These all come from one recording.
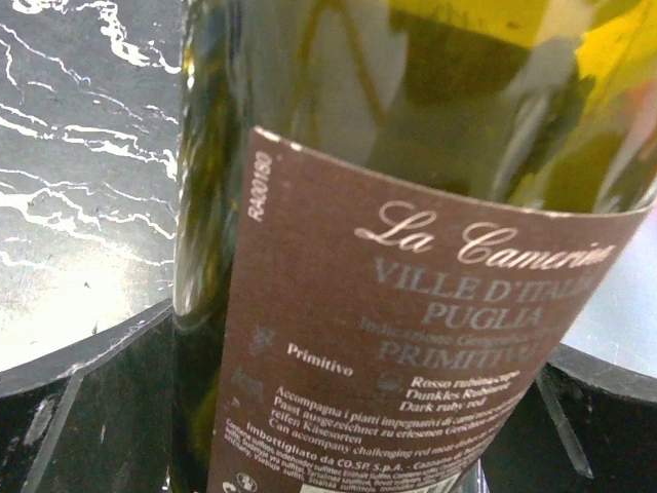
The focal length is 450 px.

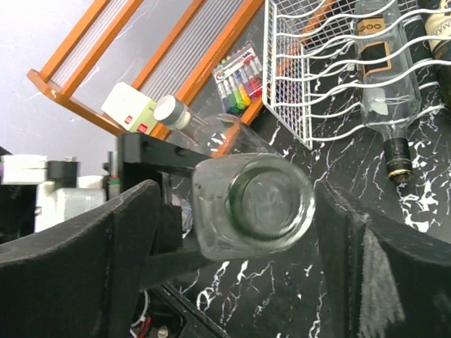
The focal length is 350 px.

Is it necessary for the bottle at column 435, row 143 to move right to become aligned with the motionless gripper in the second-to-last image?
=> no
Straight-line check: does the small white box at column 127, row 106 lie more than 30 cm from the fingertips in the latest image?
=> yes
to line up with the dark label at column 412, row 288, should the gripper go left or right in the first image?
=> right
